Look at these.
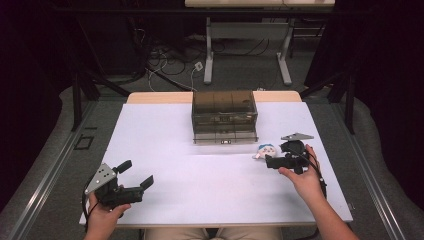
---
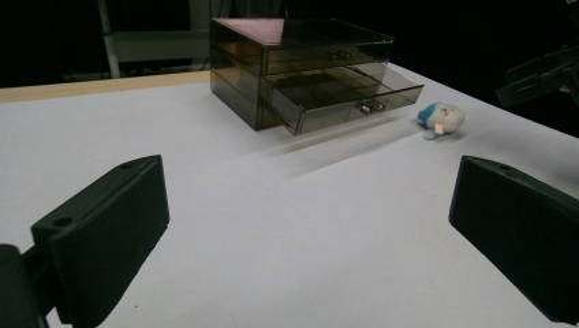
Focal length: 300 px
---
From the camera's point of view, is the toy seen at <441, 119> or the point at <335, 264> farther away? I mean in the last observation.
the toy seen at <441, 119>
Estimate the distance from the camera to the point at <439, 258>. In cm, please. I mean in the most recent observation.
24.9 cm
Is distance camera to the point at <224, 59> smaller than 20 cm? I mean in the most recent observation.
no
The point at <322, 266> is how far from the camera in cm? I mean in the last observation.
22.5 cm
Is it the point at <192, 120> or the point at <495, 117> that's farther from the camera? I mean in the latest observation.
the point at <495, 117>
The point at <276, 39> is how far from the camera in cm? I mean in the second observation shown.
33.9 cm
